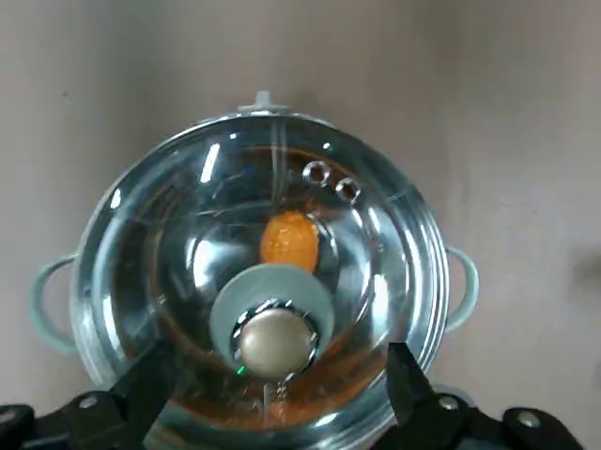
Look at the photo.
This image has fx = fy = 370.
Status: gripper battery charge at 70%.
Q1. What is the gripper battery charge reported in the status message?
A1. 70%.

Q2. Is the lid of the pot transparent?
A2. Yes, the lid is transparent.

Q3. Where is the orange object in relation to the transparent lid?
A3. Under the transparent lid.

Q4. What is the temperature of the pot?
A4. The photo cannot show that.

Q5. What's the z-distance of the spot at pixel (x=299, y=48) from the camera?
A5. Depth: 13.4 inches.

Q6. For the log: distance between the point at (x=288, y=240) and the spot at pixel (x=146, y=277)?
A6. Around 4.2 inches, point to point.

